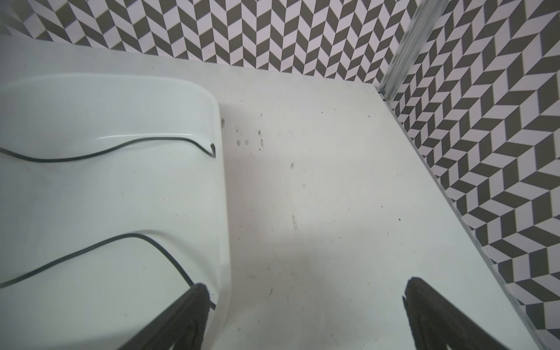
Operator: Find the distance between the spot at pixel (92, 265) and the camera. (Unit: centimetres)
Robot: 17.1
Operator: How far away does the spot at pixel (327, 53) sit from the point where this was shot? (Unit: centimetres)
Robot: 42.9
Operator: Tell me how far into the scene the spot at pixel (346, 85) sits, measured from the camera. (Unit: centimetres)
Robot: 46.1
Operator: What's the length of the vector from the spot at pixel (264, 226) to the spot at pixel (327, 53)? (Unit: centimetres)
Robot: 39.0
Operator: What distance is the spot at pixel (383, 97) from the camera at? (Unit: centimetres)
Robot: 48.5
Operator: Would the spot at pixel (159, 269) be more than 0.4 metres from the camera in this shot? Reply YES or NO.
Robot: NO
